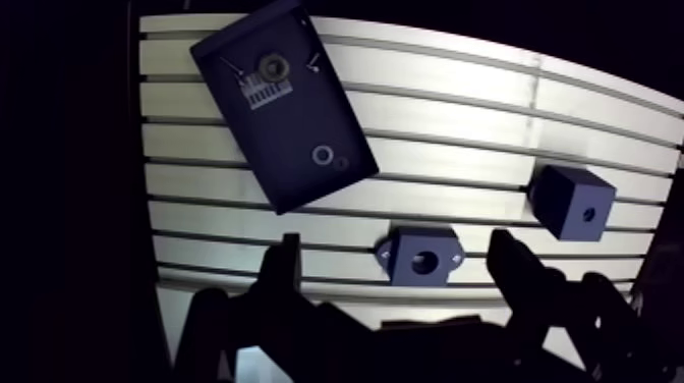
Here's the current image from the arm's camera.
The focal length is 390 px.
Please tell me the depth of pixel (x=340, y=288) as seen from the camera. Report lengths in millimetres. No need to be exact. Return JSON.
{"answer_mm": 517}
How far off is pixel (x=369, y=26) from whoever took this picture (millimetres)? No need to be exact. Return JSON.
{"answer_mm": 391}
Looking at this photo, what's the depth of pixel (x=418, y=152) (millimetres)? No need to be exact. Return JSON.
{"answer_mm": 444}
What is the distance between the camera and pixel (x=229, y=116) (millimetres)? No need to be exact. Return JSON.
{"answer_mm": 410}
Depth estimate for pixel (x=266, y=157), please. Report lengths in millimetres. No need to be exact. Return JSON.
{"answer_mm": 436}
From where this photo was taken, how far away is pixel (x=464, y=299) (millimetres)? No need to be exact. Return JSON.
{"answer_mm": 528}
